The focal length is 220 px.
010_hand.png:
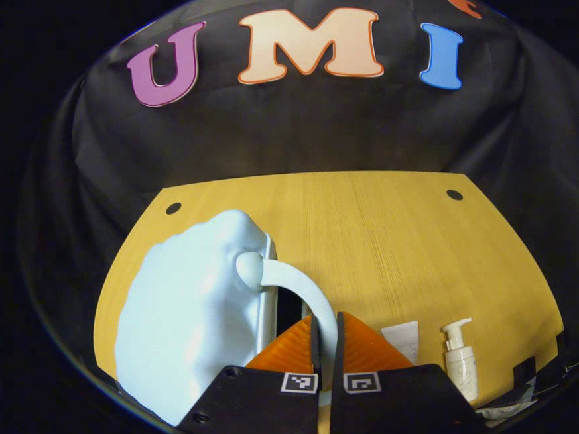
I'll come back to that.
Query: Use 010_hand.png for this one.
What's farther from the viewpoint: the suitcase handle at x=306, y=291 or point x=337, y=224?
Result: Of the suitcase handle at x=306, y=291 and point x=337, y=224, the one farther from the camera is point x=337, y=224.
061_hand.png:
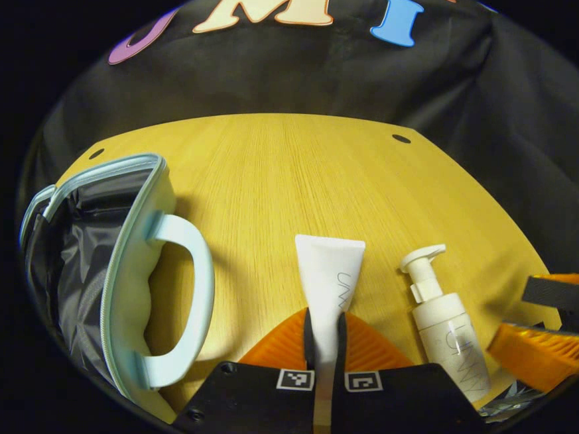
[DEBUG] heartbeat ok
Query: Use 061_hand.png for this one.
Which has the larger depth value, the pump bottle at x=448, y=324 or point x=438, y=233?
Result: Comparing how far the pump bottle at x=448, y=324 and point x=438, y=233 are from the camera, the farther is point x=438, y=233.
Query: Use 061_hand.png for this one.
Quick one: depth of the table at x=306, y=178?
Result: The table at x=306, y=178 sits 0.285 m from the camera.
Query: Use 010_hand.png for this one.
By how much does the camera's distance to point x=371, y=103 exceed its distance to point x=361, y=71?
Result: The distance from the camera to point x=371, y=103 minus the distance to point x=361, y=71 comes out to 0.064 m.
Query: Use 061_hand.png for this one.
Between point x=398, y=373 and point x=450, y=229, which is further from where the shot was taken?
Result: As for point x=450, y=229 and point x=398, y=373, the farther away is point x=450, y=229.
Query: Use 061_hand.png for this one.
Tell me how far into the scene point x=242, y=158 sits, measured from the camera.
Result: The camera is separated from point x=242, y=158 by 0.322 m.
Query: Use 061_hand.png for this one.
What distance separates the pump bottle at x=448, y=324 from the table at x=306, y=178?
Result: A string stretched from the pump bottle at x=448, y=324 to the table at x=306, y=178 would measure 0.254 m.
